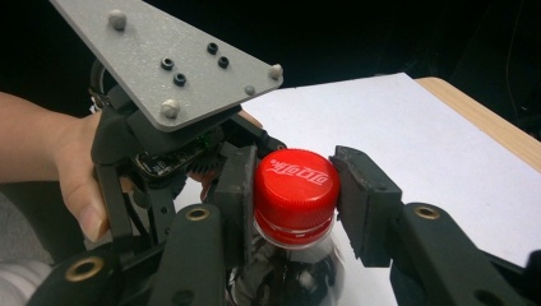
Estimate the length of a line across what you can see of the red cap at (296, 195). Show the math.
Real size ~ 3.3 cm
Opposite edges: (296, 149), (296, 247)
Size in pixels = 247 - 149 = 98 px
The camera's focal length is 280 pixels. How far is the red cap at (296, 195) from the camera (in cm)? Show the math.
Depth = focal length * real size / size in pixels = 280 * 3.3 / 98 = 9.4 cm
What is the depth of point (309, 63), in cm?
101.5
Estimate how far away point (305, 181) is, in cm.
8.8
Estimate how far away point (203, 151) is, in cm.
15.0
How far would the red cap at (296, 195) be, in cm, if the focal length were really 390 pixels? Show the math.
Depth = focal length * real size / size in pixels = 390 * 3.3 / 98 = 13.1 cm
